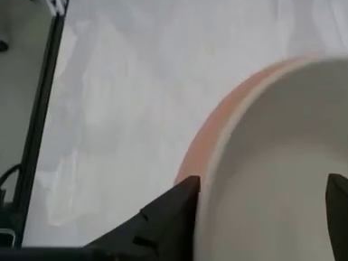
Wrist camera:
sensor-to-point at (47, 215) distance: 331 millimeters
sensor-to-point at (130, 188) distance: 298 millimeters
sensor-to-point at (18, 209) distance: 339 millimeters
